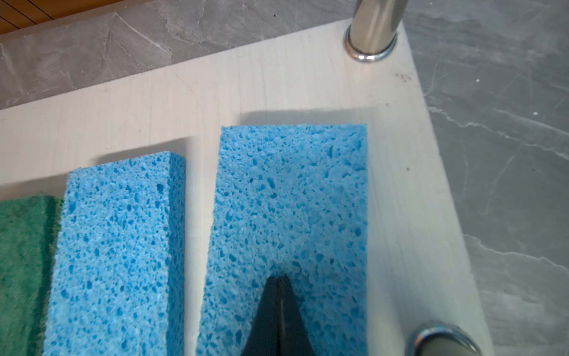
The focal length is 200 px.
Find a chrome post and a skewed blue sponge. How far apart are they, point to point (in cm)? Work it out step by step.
Chrome post: pixel (370, 39), depth ≈ 11.3 cm
Skewed blue sponge: pixel (291, 209), depth ≈ 10.7 cm
Offset in the image plane ≈ 10.0 cm
Depth offset = 11.3 − 10.7 = 0.6 cm
Straight-line distance = √(offset in the image plane² + depth offset²) = √(10.0² + 0.6²) = 10.0 cm
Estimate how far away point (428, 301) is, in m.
0.093
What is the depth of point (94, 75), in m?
0.262
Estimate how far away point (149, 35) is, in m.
0.257
